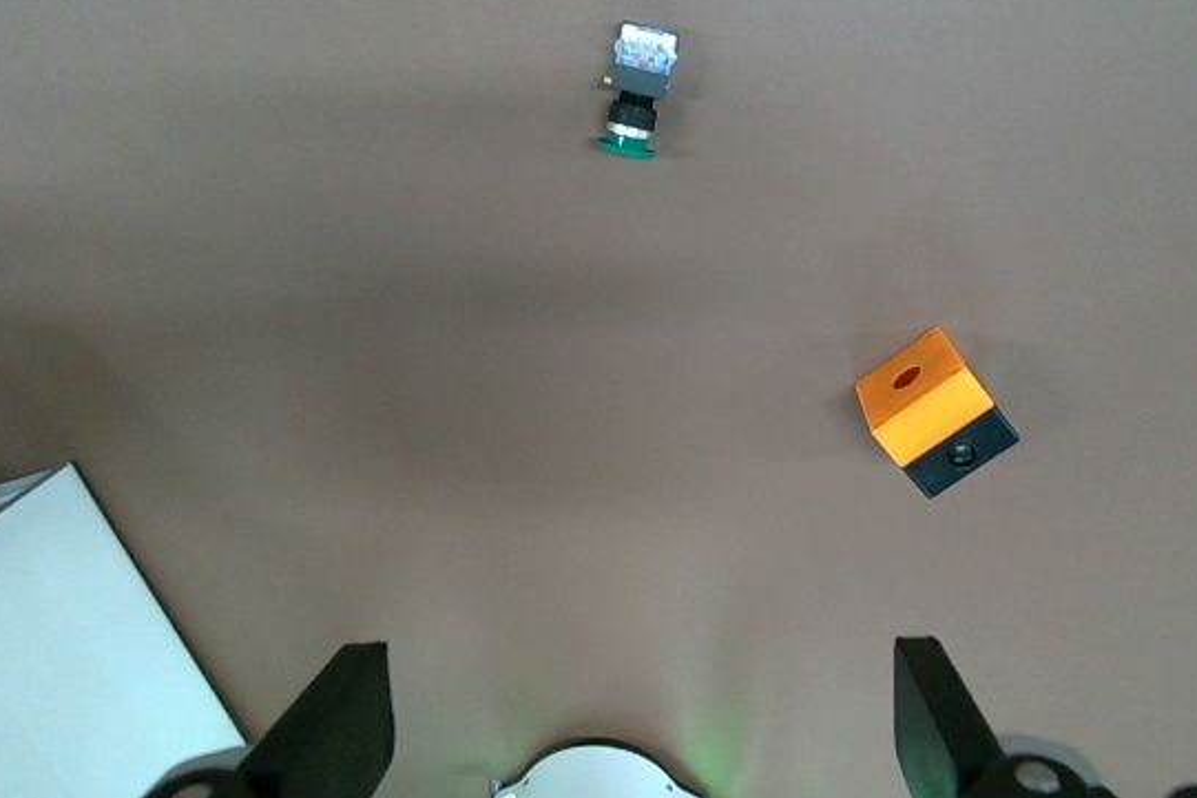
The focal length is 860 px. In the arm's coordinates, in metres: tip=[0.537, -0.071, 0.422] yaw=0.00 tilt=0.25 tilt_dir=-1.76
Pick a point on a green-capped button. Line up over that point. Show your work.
Green-capped button: at (636, 85)
Going straight down, the gripper lands at: (707, 202)
Gap right in the picture ≈ -0.041 m
Gap up in the picture ≈ 0.077 m
Picture right, in the arm's axes = (cos(yaw), sin(yaw)) = (cos(0.00), sin(0.00)) = (1.000, 0.000)
Picture up, in the arm's axes = (-sin(yaw), cos(yaw)) = (0.000, 1.000)
Move = gap right × picture right + gap up × picture up = -0.041 × (1.000, 0.000) + 0.077 × (0.000, 1.000) = (-0.041, 0.077) m
Goal = tip + move = (0.537, -0.071) + (-0.041, 0.077) = (0.496, 0.006) m
Length of the move = √((-0.041)² + 0.077²) = 0.087 m
Already lined up (within 0.02 m)? 0.087 ≥ 0.02, so no
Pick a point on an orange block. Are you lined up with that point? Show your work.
Orange block: at (932, 410)
Going straight down, the gripper lands at: (707, 202)
Gap right in the picture ≈ 0.141 m
Gap up in the picture ≈ -0.115 m
Picture right, in the arm's axes = (cos(yaw), sin(yaw)) = (cos(0.00), sin(0.00)) = (1.000, 0.000)
Picture up, in the arm's axes = (-sin(yaw), cos(yaw)) = (0.000, 1.000)
Move = gap right × picture right + gap up × picture up = 0.141 × (1.000, 0.000) + (-0.115) × (0.000, 1.000) = (0.141, -0.115) m
Goal = tip + move = (0.537, -0.071) + (0.141, -0.115) = (0.678, -0.186) m
Length of the move = √(0.141² + (-0.115)²) = 0.182 m
Lined up (within 0.02 m)? 0.182 ≥ 0.02, so no
